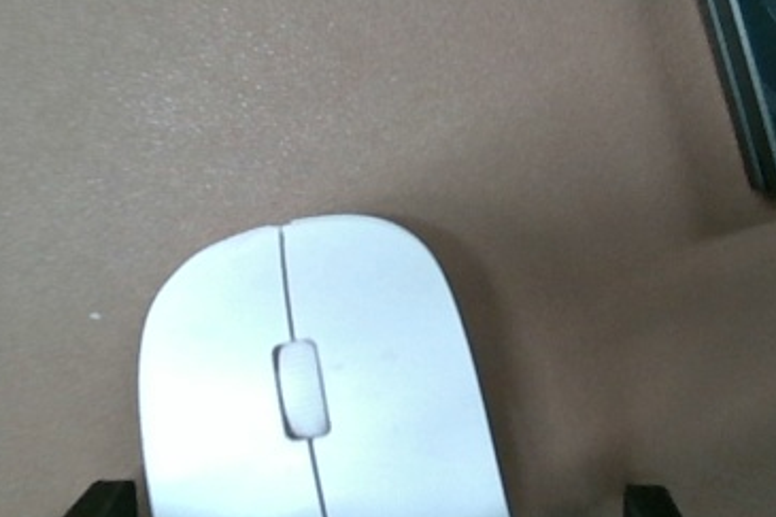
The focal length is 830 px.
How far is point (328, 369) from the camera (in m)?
0.135
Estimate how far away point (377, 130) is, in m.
0.148
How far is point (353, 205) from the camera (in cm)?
14.9
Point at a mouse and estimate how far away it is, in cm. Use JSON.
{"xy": [330, 507], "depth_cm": 13.4}
